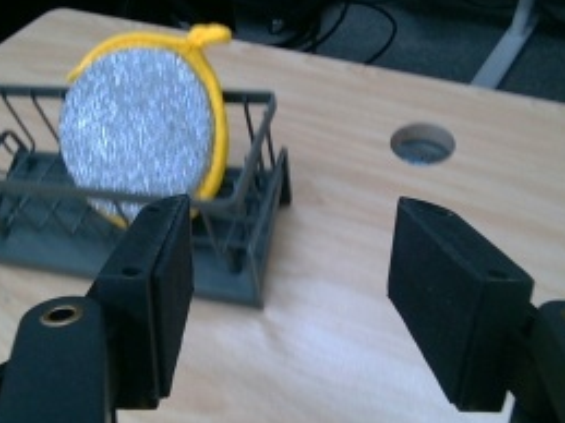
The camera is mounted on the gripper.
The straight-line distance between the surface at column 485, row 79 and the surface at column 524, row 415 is 151.6 cm.
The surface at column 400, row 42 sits 165.8 cm from the camera.
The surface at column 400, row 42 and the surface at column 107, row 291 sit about 174.8 cm from each other.
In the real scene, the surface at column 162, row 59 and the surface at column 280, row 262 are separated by 15.2 cm, point to point.
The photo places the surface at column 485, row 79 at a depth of 142.1 cm.
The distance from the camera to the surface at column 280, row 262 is 33.0 cm.
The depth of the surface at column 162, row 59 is 27.2 cm.
